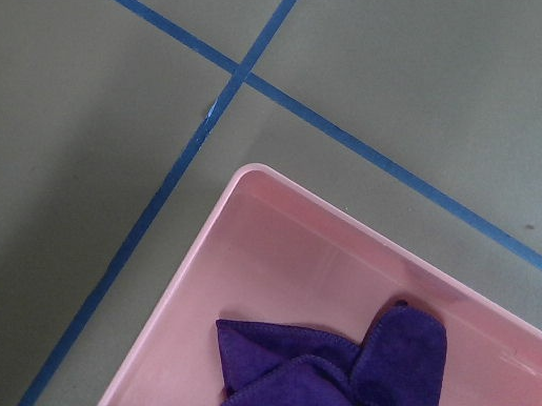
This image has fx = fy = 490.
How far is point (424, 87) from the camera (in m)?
0.401
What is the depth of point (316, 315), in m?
0.373
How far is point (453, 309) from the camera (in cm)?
37.4
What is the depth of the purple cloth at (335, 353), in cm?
37.2
